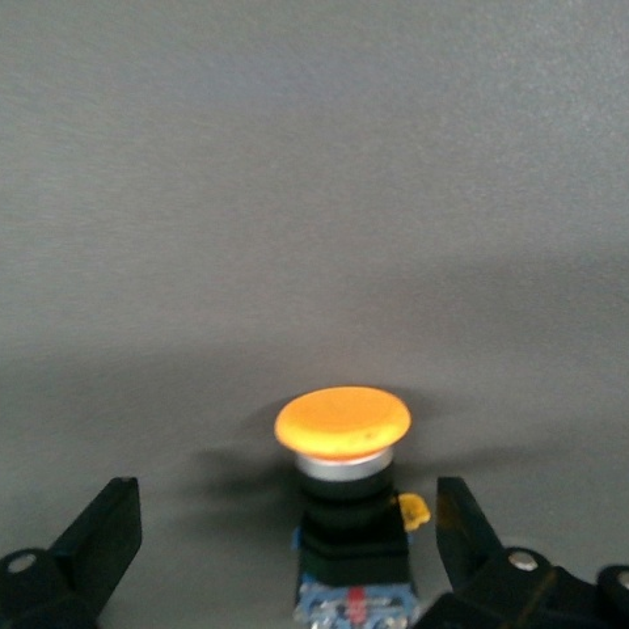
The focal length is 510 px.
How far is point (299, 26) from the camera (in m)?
0.150
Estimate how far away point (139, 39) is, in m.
0.152
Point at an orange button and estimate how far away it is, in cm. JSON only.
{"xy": [341, 422], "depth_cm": 15.0}
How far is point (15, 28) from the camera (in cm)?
15.2
